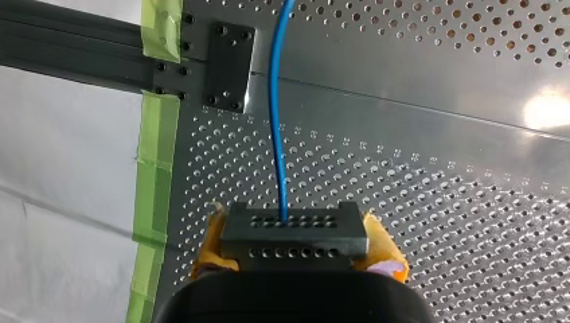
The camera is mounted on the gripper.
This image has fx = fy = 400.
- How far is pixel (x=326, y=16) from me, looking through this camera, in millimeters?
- 446 mm
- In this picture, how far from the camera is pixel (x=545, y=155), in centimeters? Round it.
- 43 cm
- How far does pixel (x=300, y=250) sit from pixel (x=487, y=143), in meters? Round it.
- 0.40 m
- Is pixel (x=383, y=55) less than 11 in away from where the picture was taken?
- No
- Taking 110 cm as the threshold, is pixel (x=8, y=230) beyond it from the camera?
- No
